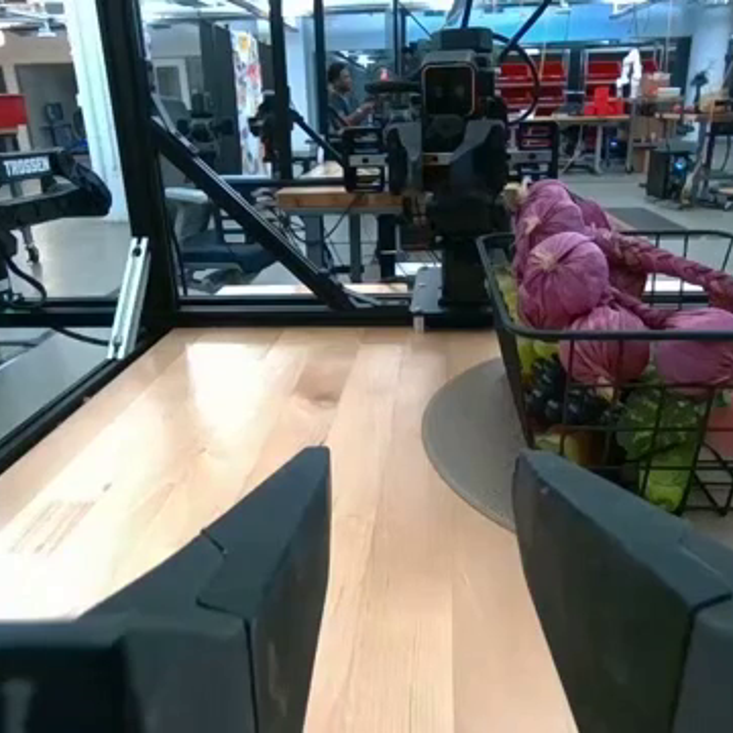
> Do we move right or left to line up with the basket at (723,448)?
Easy: right.
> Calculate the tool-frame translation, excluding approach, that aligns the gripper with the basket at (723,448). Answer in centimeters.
It's 20.0 centimeters right and 12.9 centimeters down in the gripper's frame.
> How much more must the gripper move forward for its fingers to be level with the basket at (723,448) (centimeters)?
Around 25.8 centimeters forward.
